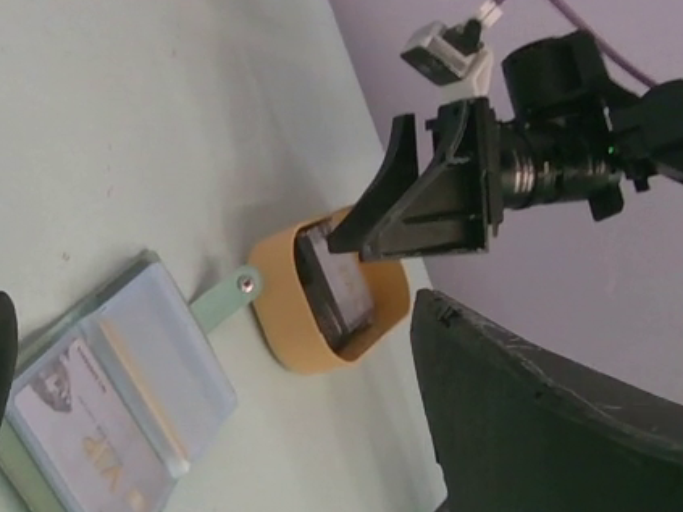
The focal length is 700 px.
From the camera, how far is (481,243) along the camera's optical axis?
1.548 feet

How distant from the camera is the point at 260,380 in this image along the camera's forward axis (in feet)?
1.480

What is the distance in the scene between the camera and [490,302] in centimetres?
84.7

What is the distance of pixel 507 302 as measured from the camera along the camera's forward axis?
33.03 inches

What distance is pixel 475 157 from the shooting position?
0.472 metres

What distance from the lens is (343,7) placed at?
0.878 meters

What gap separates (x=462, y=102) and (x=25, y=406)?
12.84 inches

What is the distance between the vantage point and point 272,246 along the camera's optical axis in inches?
18.32

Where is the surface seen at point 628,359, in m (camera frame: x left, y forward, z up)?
(-0.296, 0.796, -0.107)

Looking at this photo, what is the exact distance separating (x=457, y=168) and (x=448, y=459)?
0.359 meters

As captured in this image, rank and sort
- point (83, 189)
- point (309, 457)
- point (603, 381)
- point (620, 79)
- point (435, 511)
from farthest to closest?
1. point (620, 79)
2. point (435, 511)
3. point (309, 457)
4. point (83, 189)
5. point (603, 381)

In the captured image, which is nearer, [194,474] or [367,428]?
[194,474]

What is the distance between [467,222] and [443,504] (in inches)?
11.11

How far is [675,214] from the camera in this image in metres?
0.764

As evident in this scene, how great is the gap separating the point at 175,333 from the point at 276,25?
406 mm

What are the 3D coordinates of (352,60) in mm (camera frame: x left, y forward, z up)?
(-12, 880, 247)

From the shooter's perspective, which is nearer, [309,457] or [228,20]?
[309,457]

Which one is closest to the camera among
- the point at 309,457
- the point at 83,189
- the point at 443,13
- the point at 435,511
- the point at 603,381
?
the point at 603,381

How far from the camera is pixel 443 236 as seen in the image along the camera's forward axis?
475 millimetres

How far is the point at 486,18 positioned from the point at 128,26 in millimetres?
246

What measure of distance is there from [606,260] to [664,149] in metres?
0.332

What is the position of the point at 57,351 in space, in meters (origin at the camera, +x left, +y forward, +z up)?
(0.128, 0.298, -0.043)

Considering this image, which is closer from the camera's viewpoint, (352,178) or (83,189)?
(83,189)
